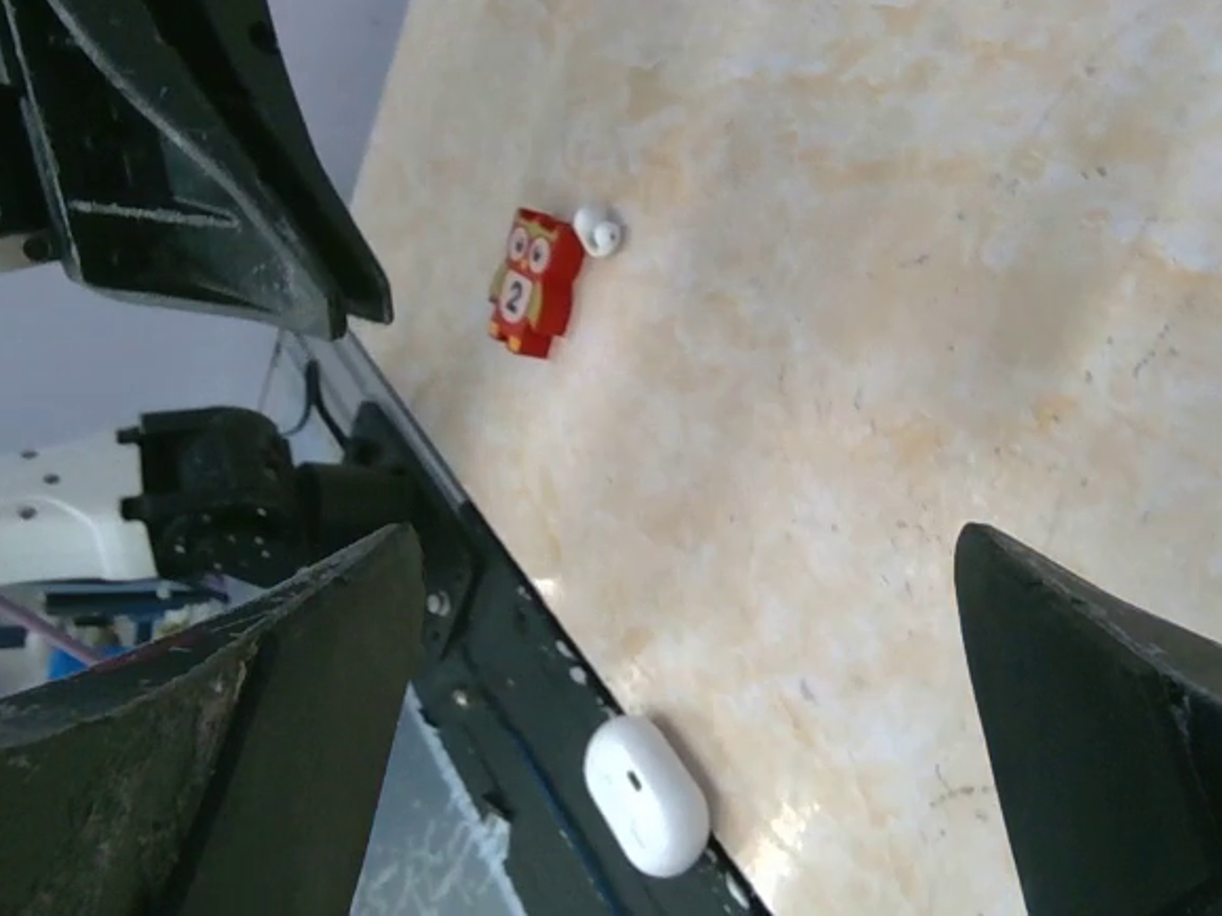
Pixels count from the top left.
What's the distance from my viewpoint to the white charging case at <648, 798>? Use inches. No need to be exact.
Approximately 14 inches.

